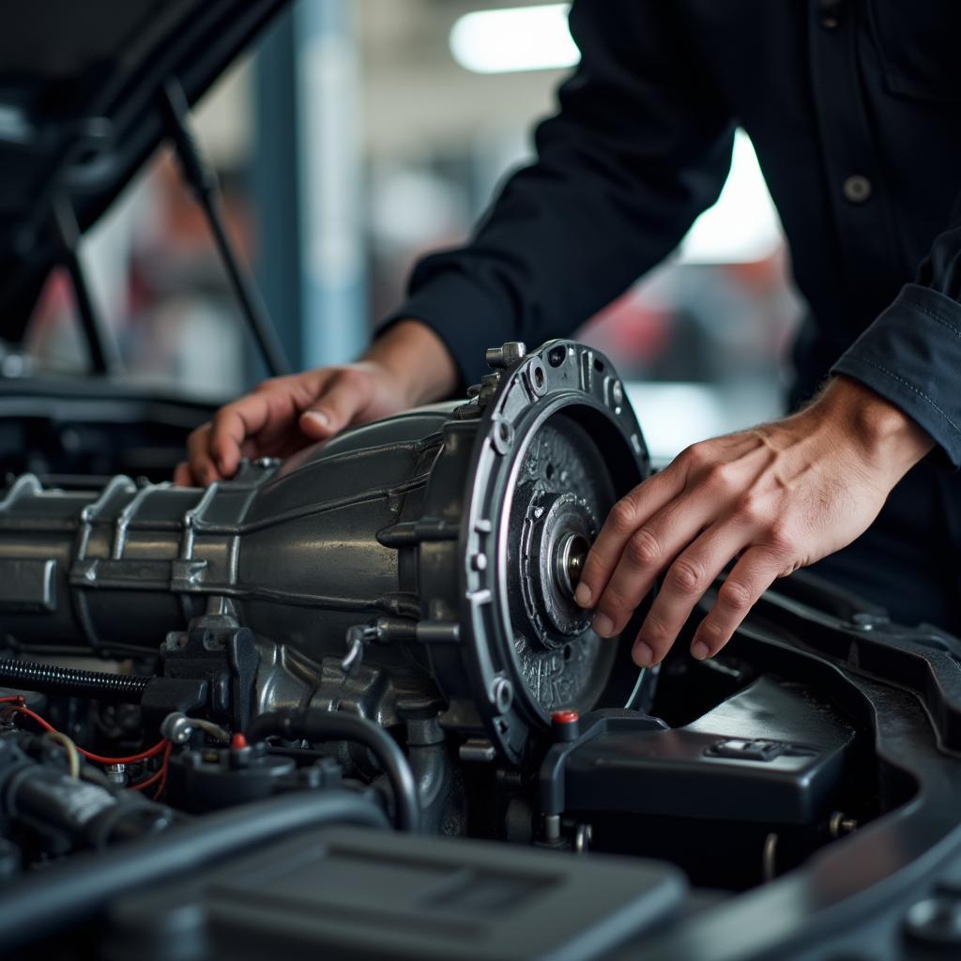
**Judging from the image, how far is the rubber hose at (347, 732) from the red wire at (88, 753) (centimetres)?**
22 cm

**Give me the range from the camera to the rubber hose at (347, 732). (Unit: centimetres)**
108 cm

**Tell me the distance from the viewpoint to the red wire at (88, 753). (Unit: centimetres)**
121 cm

